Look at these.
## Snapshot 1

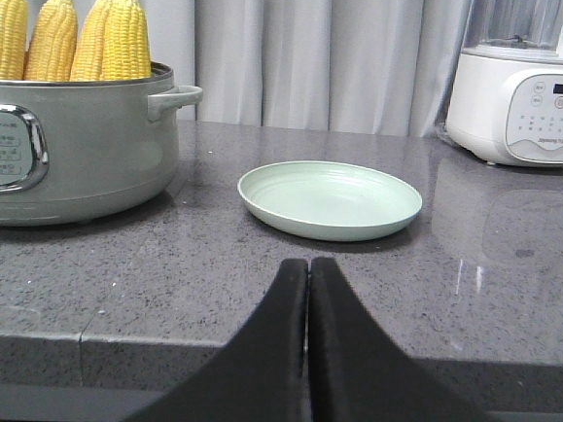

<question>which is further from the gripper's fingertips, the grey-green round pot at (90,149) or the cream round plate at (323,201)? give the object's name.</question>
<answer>the cream round plate</answer>
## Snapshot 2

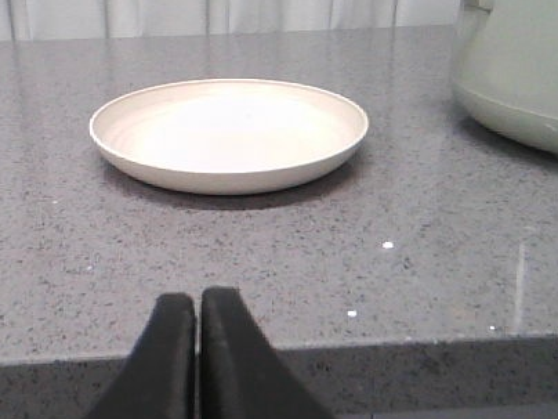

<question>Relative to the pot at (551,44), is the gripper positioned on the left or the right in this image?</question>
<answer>left</answer>
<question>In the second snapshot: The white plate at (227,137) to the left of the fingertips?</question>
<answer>no</answer>
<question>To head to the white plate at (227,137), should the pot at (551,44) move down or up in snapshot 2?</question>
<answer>down</answer>
